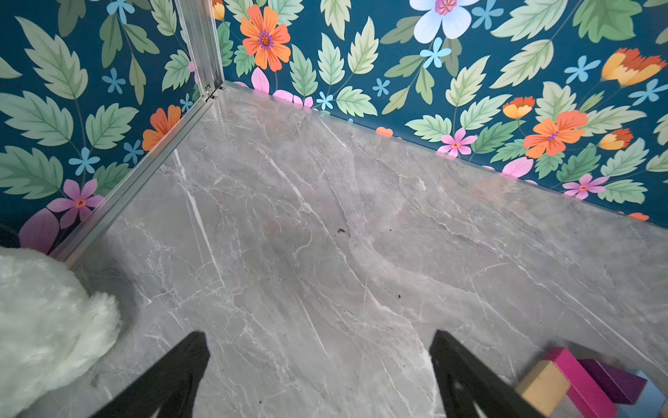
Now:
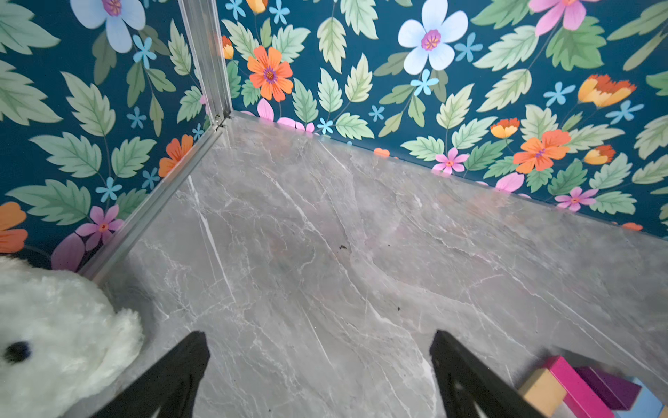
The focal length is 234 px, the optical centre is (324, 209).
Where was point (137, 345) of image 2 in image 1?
[114, 332]
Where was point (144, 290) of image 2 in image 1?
[124, 273]
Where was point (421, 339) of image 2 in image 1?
[422, 329]
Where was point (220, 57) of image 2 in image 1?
[210, 18]
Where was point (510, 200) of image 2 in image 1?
[517, 186]
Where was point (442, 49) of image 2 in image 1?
[458, 14]
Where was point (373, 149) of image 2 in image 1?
[375, 127]
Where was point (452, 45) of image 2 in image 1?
[469, 9]
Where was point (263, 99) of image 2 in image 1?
[258, 69]
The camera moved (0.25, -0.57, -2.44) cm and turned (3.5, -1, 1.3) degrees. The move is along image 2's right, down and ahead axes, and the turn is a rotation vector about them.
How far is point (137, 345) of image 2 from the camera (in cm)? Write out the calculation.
Match in image 1: (114, 332)
Lens distortion: small, but non-square pixels can throw off triangulation
Depth by eye: about 22.1 cm
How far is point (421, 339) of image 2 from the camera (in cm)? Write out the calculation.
Match in image 1: (422, 329)
Lens distortion: small, but non-square pixels can throw off triangulation
Depth by eye: about 27.9 cm
